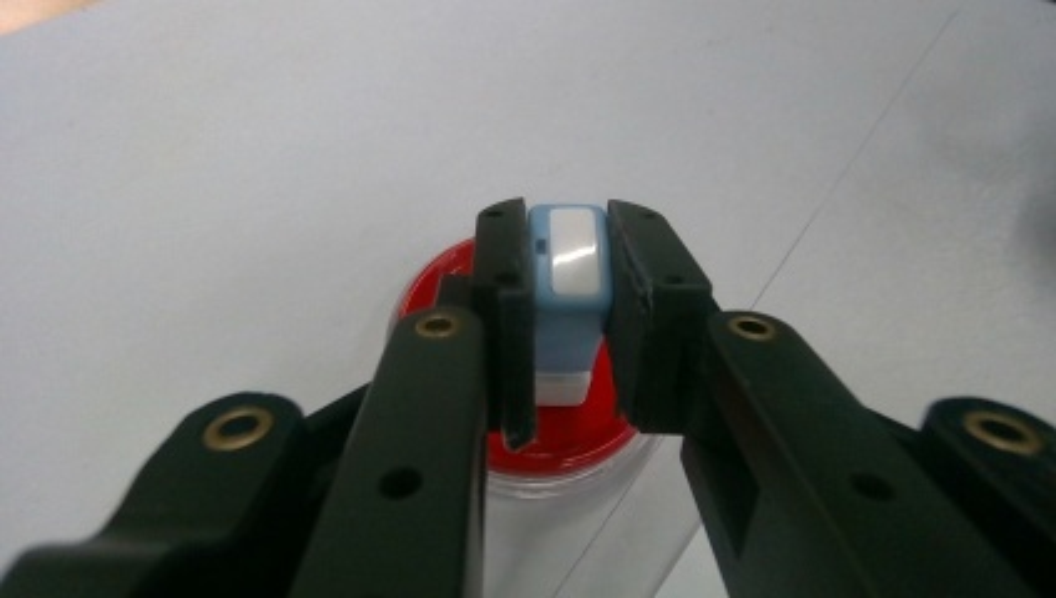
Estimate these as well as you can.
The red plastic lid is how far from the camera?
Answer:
0.134 meters
